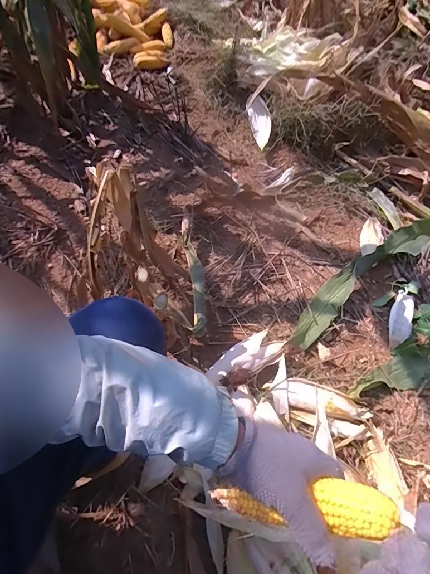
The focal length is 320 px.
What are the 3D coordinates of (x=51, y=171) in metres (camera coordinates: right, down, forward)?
(-0.574, -0.406, 1.121)

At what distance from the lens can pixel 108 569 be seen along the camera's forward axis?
532mm

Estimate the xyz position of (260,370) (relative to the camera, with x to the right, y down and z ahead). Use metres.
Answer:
(0.105, 0.191, 0.727)

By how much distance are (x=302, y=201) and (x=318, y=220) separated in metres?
0.091

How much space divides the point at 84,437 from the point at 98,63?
146.6cm

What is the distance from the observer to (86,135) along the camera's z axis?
1147mm

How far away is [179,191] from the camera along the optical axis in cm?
105.6

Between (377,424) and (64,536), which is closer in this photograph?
(64,536)

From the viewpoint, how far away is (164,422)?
260 mm

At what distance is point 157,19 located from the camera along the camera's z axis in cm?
148.6

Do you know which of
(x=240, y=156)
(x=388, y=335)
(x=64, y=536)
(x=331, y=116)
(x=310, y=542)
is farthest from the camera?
(x=240, y=156)

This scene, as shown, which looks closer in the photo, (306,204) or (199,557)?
(199,557)

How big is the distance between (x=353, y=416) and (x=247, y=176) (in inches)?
32.72

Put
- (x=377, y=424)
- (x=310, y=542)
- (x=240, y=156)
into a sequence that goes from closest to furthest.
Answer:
(x=310, y=542), (x=377, y=424), (x=240, y=156)

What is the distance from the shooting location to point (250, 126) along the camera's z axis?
3.905 ft

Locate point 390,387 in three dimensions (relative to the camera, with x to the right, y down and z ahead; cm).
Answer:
(42.3, 24.3, 77.1)

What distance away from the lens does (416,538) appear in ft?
0.817

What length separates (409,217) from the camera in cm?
110.1

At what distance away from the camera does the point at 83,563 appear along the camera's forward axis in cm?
53.6

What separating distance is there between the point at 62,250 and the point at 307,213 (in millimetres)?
763

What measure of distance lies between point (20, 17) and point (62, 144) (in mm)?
346

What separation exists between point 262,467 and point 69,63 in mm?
1533
